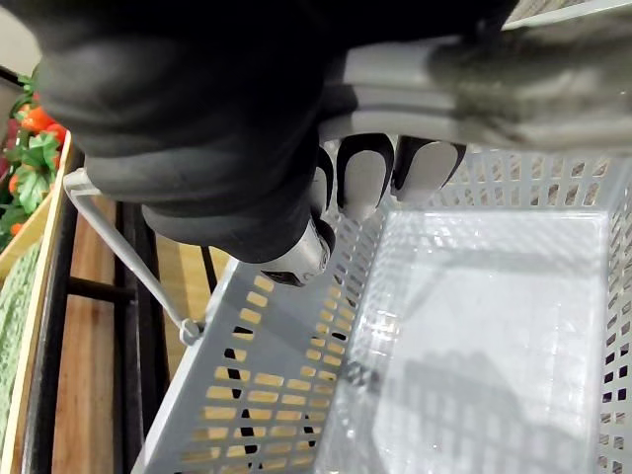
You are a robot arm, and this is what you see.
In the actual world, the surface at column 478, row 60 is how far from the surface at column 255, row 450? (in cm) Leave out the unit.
27.7
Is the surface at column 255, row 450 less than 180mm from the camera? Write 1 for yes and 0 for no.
0
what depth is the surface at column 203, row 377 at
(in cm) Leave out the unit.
19.7
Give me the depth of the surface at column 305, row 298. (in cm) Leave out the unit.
27.2
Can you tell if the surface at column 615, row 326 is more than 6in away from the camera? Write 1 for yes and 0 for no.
1
